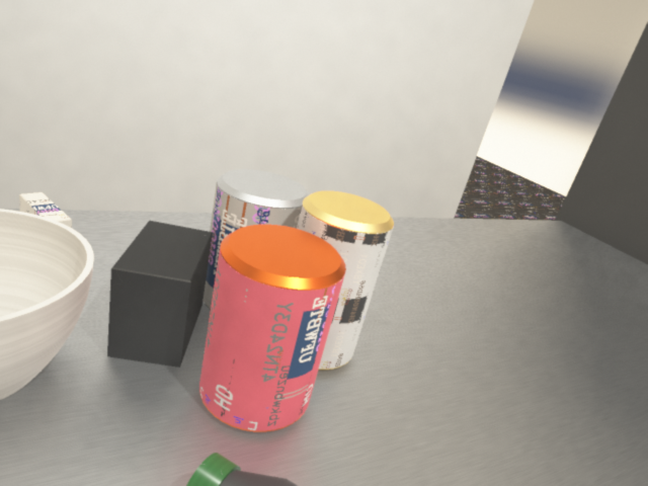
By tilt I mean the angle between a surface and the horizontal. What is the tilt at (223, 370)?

90°

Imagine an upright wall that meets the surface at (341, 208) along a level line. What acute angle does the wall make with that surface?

90°

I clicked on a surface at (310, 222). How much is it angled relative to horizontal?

90°

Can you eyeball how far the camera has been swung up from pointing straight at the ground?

66°

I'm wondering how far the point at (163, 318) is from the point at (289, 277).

11 centimetres

